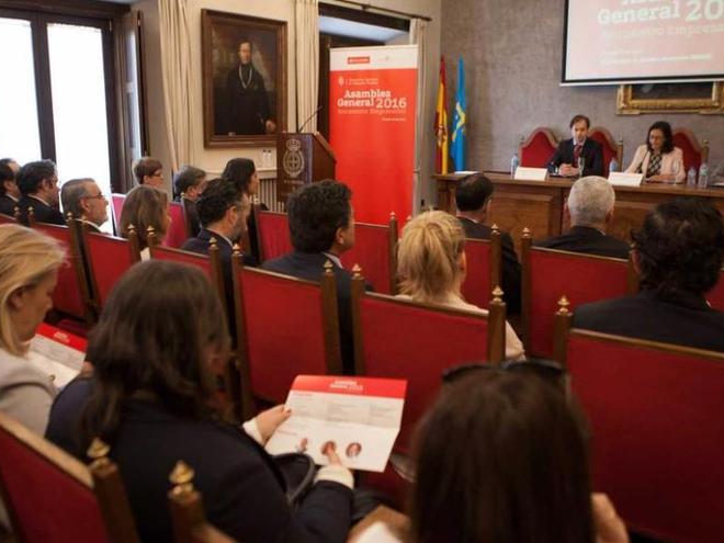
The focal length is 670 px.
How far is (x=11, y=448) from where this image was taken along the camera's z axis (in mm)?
1021

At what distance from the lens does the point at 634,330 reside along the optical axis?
5.64ft

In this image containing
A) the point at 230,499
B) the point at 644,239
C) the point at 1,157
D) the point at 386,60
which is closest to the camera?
the point at 230,499

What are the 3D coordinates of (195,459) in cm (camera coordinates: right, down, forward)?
(-24, 28, 99)

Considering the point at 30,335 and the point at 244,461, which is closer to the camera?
the point at 244,461

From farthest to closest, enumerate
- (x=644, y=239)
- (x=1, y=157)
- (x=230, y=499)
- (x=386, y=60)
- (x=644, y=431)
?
(x=386, y=60)
(x=1, y=157)
(x=644, y=239)
(x=644, y=431)
(x=230, y=499)

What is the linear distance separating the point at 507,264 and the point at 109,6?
4587 mm

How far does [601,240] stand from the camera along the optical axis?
2865mm

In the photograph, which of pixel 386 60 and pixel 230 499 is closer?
pixel 230 499

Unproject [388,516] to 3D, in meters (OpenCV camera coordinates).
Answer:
(0.05, 0.46, 1.26)

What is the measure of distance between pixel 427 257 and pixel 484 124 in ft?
21.8

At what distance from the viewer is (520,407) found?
68cm

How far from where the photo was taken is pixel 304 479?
141 centimetres

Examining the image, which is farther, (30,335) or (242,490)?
(30,335)

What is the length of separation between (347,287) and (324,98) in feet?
19.3

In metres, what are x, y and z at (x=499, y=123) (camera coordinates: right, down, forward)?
(1.66, -1.78, 8.09)

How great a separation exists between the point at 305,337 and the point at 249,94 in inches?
189

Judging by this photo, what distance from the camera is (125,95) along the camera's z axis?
6.07 m

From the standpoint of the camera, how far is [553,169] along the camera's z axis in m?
6.77

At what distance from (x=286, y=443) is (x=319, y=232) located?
43.1 inches

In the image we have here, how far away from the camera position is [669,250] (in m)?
1.73

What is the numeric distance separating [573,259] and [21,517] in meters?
1.98

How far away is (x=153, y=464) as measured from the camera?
100 centimetres
